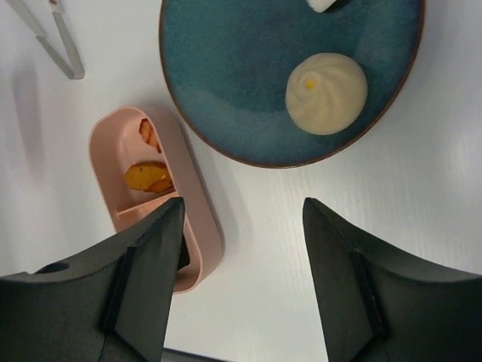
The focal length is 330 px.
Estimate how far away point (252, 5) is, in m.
0.278
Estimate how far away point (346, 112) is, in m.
0.223
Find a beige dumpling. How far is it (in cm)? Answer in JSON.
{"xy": [327, 94], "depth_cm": 22.0}
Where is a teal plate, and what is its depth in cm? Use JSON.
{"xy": [243, 55], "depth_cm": 28.9}
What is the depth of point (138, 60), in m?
0.354
